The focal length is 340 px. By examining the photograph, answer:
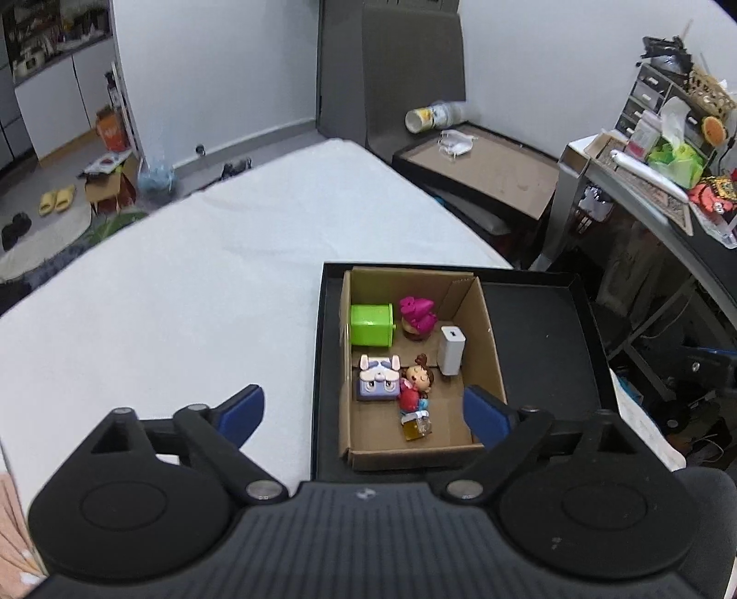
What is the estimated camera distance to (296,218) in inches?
21.77

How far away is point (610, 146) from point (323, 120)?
1.403 metres

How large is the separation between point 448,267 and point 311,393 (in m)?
0.243

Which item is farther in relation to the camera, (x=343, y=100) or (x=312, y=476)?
(x=343, y=100)

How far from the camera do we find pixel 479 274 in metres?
0.470

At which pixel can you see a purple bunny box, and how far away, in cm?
[379,378], 35.0 cm

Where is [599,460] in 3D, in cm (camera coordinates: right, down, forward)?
(5.4, 3.5, 5.9)

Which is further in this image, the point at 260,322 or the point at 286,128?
the point at 286,128

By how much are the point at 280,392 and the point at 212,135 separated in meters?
1.379

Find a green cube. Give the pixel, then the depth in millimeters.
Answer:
(371, 325), 374 millimeters

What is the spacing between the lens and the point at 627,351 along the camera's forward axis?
2.203 feet

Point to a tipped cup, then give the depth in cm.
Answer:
(429, 118), 76.4 cm

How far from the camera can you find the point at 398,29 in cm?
63.7

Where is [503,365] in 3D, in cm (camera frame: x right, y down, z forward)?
(18.1, 7.5, 41.4)

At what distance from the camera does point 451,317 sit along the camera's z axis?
43.5 cm

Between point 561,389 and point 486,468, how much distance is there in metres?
0.419

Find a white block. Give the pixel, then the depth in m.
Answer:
(452,350), 0.362 m

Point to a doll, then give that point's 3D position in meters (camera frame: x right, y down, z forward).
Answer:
(417,385), at (0.059, 0.085, 0.366)

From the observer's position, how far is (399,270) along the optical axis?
0.365m

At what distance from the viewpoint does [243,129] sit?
1363 mm

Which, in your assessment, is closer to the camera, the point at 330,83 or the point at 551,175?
the point at 551,175

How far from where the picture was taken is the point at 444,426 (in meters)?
0.356

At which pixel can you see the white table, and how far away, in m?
[207, 277], 0.471 m
